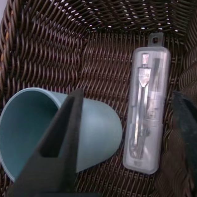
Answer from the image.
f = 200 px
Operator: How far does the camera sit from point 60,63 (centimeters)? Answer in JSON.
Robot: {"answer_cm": 24.5}
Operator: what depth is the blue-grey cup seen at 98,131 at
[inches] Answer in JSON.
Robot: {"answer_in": 6.8}
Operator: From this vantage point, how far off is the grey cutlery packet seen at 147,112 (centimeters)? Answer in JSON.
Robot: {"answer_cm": 21.1}
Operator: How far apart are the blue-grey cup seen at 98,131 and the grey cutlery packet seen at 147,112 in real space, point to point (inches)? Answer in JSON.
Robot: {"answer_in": 2.6}
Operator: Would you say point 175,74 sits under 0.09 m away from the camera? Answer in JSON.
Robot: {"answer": false}
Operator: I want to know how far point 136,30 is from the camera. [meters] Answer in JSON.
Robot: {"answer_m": 0.230}
